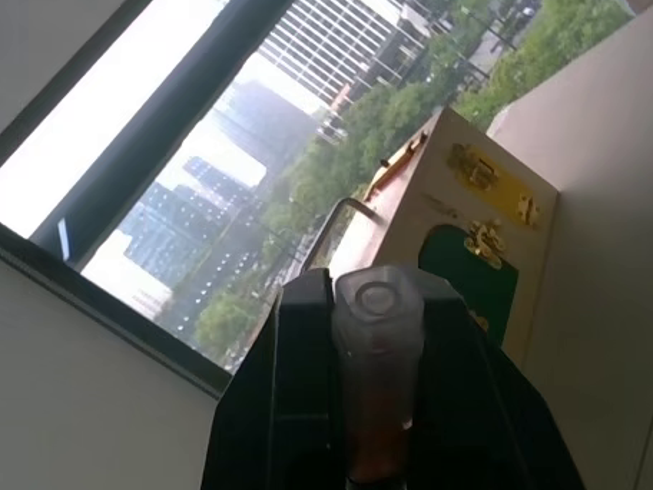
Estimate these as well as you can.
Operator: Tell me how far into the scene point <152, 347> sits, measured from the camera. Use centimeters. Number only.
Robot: 72.9
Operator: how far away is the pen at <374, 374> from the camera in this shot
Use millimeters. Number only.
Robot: 73
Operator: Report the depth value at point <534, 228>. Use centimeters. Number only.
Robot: 45.4
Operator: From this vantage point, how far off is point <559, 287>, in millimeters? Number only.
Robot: 414
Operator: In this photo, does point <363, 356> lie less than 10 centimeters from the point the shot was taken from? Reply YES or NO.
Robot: YES
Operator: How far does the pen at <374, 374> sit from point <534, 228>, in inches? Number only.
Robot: 16.3
